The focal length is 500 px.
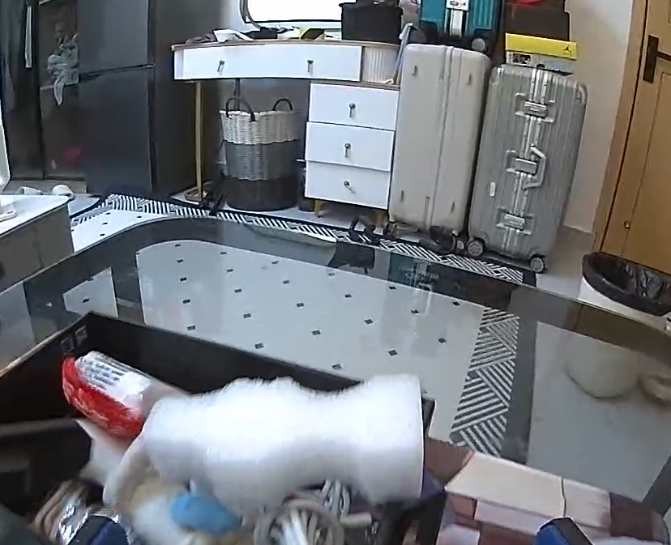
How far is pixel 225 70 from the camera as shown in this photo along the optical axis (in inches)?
75.96

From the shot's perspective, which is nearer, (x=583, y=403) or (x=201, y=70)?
(x=583, y=403)

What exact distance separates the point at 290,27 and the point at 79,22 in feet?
3.435

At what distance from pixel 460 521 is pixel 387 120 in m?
1.727

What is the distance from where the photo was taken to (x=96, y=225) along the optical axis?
6.382 feet

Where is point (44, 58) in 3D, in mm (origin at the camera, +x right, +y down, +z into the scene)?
(-1575, -1299, 2269)

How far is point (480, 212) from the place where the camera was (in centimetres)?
177.5

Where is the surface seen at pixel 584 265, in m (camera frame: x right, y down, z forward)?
(0.567, -0.040, 1.045)

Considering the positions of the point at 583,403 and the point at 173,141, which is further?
the point at 173,141

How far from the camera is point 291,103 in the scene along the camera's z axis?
2.273 meters

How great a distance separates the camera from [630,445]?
29.7 cm

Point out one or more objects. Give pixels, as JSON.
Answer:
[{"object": "glass table", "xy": [592, 343]}]

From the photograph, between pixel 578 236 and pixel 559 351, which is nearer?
pixel 559 351

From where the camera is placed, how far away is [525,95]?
1.540 m

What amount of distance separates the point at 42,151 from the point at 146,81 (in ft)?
3.336

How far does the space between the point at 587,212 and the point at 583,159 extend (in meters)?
0.245

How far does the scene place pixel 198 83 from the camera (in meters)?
2.129

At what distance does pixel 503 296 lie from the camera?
49.9cm
